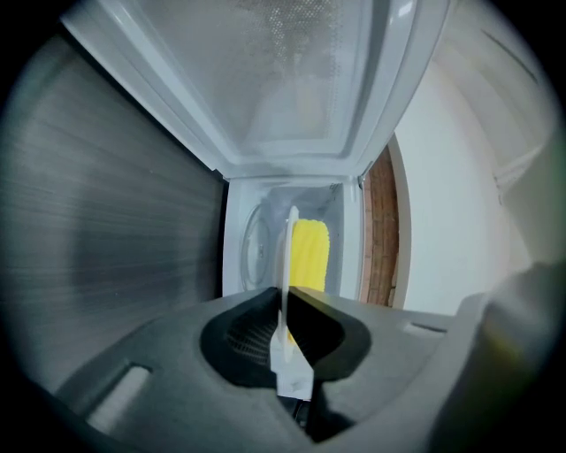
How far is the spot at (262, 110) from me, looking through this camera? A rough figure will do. 10 centimeters.
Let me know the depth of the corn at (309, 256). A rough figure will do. 14 centimeters.
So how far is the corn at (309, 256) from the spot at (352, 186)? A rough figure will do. 14 centimeters.
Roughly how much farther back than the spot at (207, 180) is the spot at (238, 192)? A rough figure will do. 4 centimeters.
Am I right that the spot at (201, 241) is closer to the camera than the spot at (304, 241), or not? No.
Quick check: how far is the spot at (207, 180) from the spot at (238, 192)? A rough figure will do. 6 centimeters.
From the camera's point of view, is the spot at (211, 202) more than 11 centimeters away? Yes.
